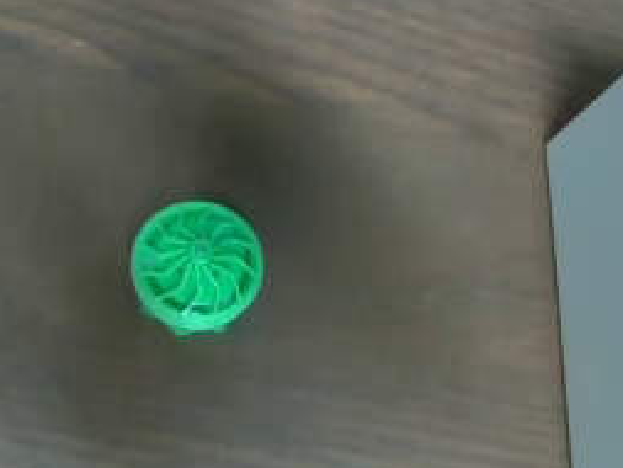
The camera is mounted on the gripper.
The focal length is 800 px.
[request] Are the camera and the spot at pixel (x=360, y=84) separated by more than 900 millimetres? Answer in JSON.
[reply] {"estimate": false}
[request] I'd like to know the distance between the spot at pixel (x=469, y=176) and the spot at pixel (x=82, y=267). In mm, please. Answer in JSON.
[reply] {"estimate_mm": 182}
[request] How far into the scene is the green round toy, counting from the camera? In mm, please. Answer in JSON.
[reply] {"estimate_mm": 306}
